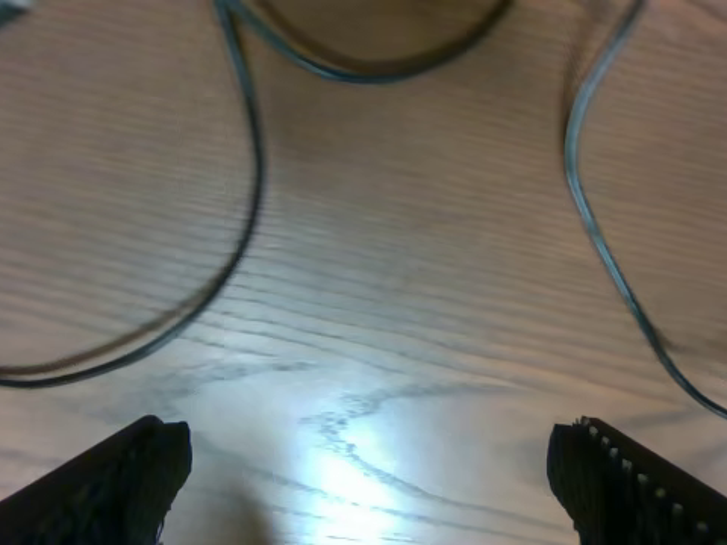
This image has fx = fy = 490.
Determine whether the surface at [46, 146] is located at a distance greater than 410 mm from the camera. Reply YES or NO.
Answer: NO.
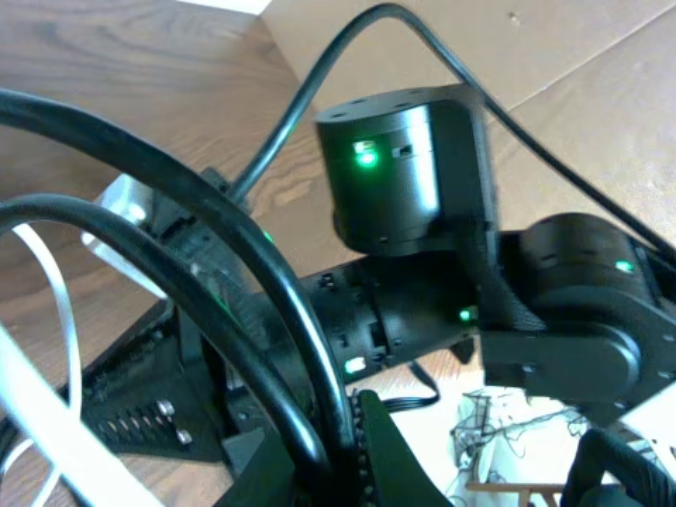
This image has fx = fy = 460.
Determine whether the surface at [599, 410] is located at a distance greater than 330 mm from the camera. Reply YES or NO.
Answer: NO.
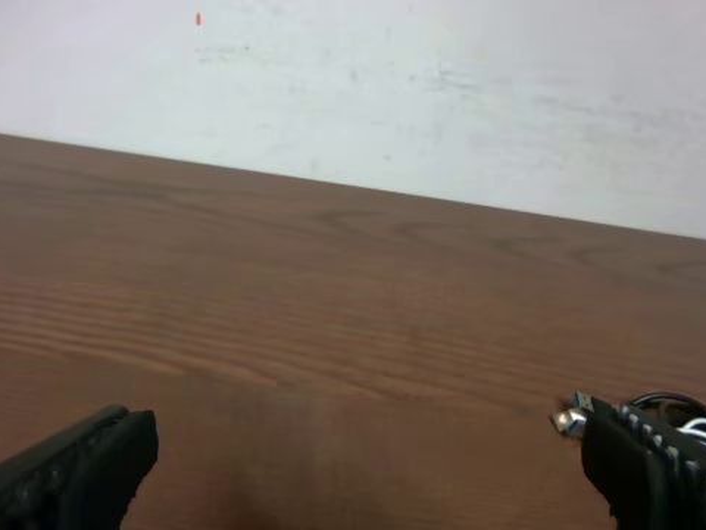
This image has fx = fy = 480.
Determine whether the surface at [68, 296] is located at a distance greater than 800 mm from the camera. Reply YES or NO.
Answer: NO.
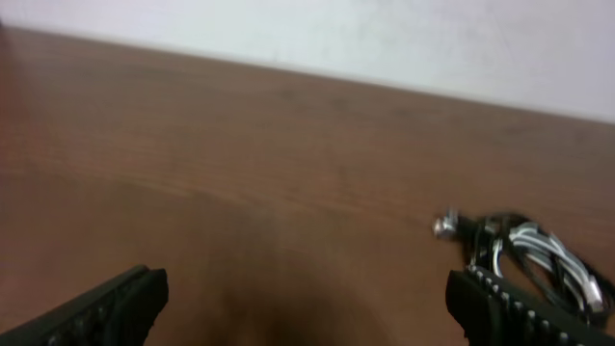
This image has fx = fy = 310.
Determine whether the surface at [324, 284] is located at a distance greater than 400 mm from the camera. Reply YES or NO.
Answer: NO.
